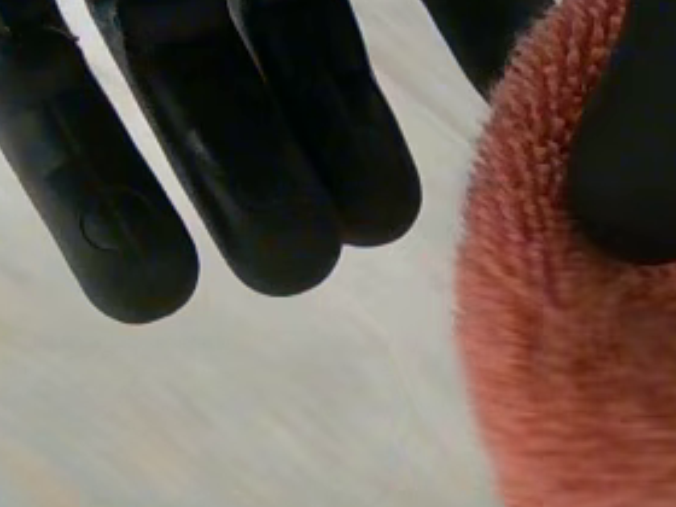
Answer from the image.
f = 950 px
How far back from the lens is the spot at column 220, row 404? A rough figure will do.
22 inches.
Give me the depth of the spot at column 389, row 261. A rough figure will do.
23 inches.
Distance of the spot at column 162, row 339 relative to the spot at column 223, row 298? A rough figure will do.
2 inches.
